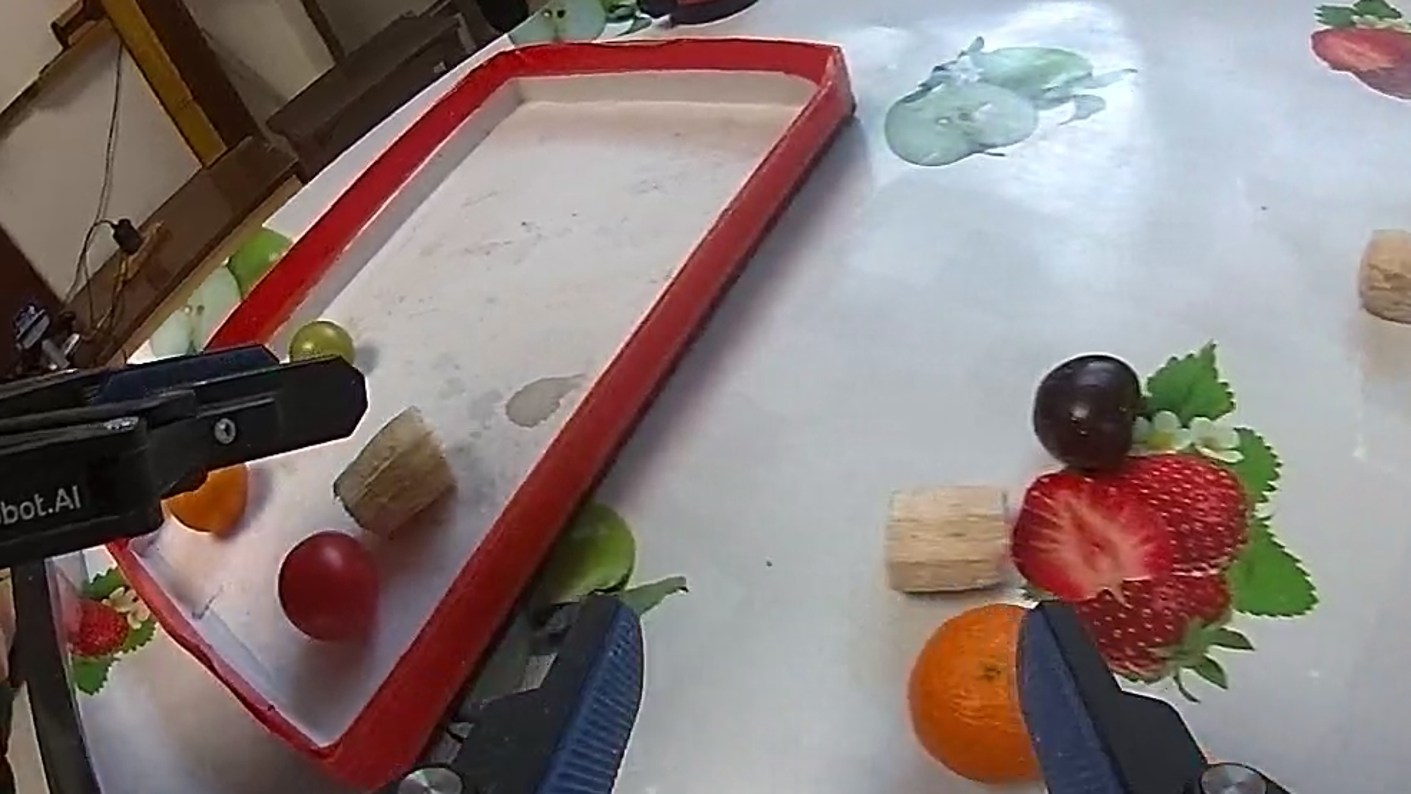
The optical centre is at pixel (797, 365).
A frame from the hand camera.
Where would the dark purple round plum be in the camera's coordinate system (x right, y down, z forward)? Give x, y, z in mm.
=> [61, 4, 202]
